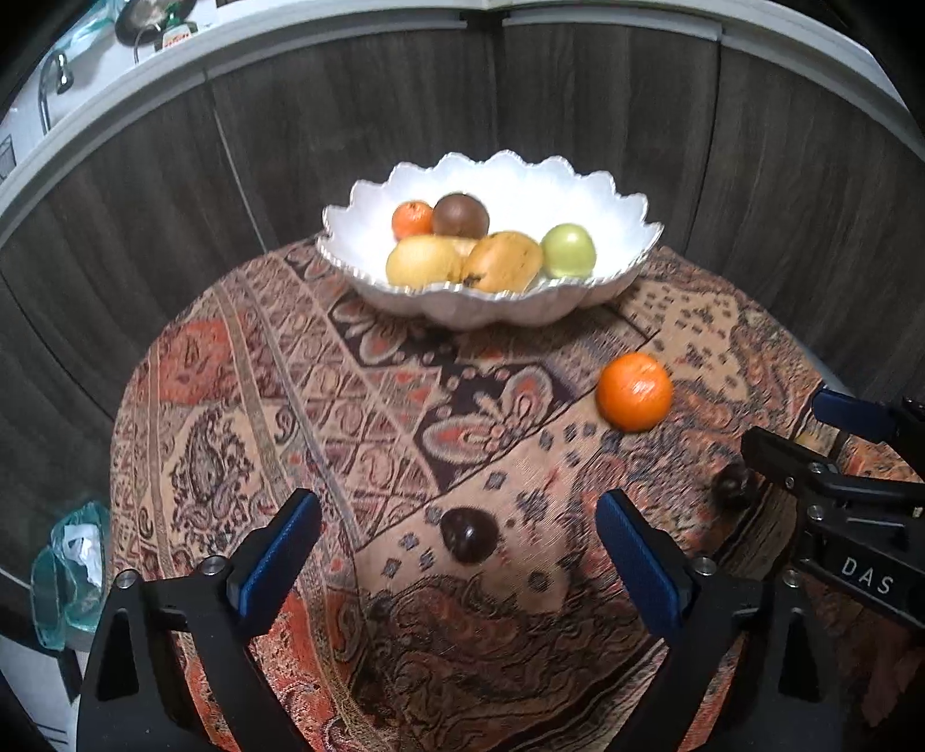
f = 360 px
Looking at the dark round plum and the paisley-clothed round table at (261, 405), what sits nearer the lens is the dark round plum.
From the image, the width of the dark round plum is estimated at 3 centimeters.
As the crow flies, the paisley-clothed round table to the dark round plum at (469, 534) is 17 centimeters.
